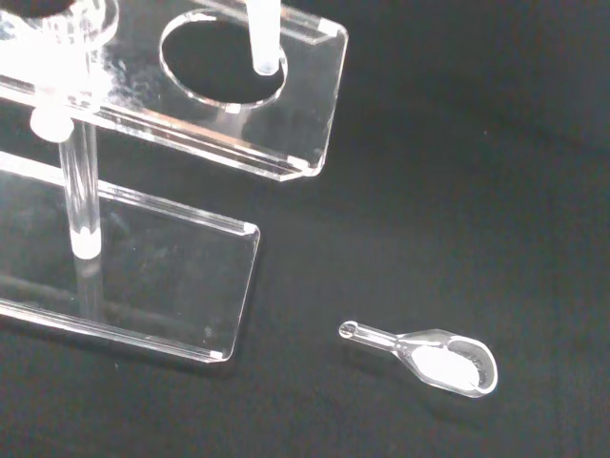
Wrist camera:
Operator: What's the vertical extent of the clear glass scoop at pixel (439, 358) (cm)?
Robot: 2.4 cm
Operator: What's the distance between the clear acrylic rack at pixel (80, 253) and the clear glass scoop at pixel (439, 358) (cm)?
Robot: 23.0 cm
